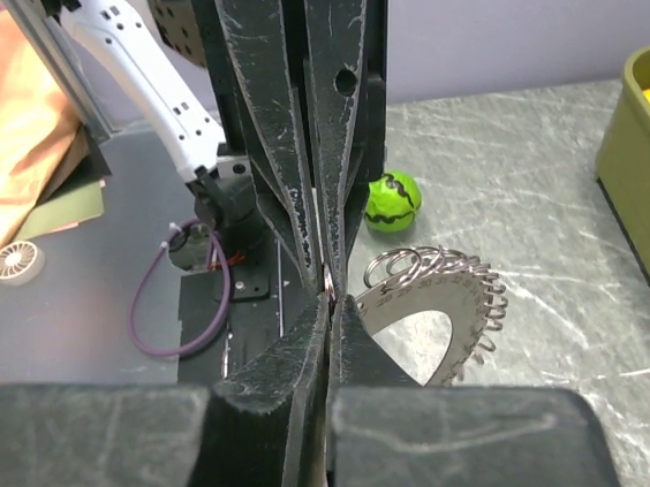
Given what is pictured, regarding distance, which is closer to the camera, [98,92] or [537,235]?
[537,235]

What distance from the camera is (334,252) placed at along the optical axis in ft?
0.507

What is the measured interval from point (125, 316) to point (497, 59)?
2.315 ft

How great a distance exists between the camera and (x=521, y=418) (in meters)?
0.031

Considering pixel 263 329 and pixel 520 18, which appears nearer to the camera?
pixel 263 329

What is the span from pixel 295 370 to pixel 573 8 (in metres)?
0.835

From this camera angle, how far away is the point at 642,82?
559 millimetres

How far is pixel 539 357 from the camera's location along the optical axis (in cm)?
49.4

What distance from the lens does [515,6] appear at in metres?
0.691

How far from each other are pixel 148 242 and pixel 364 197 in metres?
0.514

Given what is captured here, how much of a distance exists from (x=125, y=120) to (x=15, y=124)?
0.517ft

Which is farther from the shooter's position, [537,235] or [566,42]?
[566,42]

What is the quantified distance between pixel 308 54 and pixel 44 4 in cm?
39.8

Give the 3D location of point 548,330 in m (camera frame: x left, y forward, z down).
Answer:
(-0.260, 0.512, 0.102)

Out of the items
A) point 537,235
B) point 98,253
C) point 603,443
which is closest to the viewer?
point 603,443

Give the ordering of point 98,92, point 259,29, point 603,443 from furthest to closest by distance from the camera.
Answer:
point 98,92, point 259,29, point 603,443

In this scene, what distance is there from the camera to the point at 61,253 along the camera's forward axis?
64.8 cm

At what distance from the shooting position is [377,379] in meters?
0.080

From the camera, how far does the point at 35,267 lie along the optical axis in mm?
623

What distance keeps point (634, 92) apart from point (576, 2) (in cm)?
28.3

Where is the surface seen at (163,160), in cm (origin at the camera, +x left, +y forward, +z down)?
(26.0, 74.3, -13.3)

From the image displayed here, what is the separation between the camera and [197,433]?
0.033 meters

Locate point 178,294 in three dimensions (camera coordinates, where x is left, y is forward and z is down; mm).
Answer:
(187, 588, 65)
